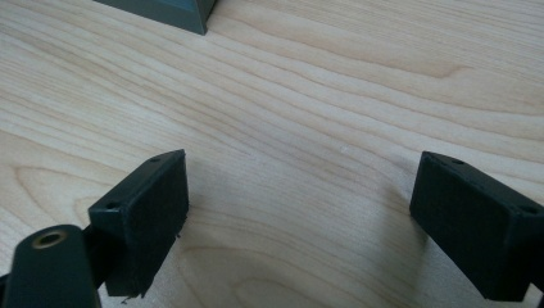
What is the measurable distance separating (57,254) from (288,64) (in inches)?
4.47

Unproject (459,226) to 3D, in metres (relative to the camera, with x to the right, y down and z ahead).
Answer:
(0.047, 0.018, 0.070)

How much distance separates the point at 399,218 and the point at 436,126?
0.05 meters

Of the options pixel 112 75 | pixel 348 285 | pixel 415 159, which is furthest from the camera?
pixel 112 75

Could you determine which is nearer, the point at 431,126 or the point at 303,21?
the point at 431,126

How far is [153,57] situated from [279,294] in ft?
0.40

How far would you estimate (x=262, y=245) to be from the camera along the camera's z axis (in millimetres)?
96

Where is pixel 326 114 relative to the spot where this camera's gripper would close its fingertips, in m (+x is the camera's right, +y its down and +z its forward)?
(0.015, -0.023, 0.008)

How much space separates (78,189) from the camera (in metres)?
0.11

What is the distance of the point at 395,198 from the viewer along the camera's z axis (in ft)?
0.34

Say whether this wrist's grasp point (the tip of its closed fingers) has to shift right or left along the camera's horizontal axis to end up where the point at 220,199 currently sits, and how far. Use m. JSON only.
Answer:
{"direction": "left", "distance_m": 0.028}

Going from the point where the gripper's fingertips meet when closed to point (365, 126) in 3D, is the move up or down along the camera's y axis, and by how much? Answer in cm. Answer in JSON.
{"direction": "up", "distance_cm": 1.8}

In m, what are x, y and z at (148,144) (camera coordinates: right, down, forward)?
(-0.051, -0.004, 0.115)

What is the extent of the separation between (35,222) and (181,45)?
0.10m

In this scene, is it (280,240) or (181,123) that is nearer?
(280,240)

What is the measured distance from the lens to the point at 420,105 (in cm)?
12.2

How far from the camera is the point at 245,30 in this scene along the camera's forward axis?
14.6 centimetres

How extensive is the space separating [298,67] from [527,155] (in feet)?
0.33

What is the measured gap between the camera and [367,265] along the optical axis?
0.09 m

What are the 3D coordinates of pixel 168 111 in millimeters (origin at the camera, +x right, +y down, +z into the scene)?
(-45, -19, 122)

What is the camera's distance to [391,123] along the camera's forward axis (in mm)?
118

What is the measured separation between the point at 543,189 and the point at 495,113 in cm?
3.5

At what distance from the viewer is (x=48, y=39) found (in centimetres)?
14.4

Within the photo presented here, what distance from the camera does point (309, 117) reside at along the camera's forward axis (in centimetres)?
12.0

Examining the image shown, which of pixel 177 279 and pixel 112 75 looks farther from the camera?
pixel 112 75

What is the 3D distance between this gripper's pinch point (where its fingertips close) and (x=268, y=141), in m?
0.01

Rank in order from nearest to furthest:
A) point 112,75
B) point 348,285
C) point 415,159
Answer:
point 348,285 → point 415,159 → point 112,75
